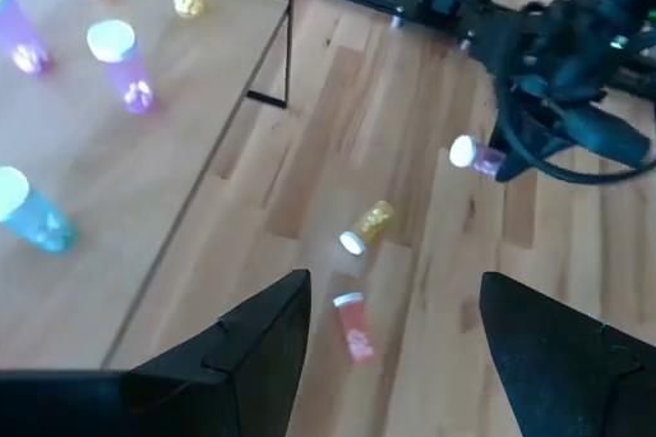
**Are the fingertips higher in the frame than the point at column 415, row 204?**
No.

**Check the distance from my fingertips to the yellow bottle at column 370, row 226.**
It measures 33.9cm.

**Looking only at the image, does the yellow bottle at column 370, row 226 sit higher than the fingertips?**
Yes.

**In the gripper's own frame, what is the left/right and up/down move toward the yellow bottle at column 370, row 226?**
Move 0.7cm left and 10.5cm down.

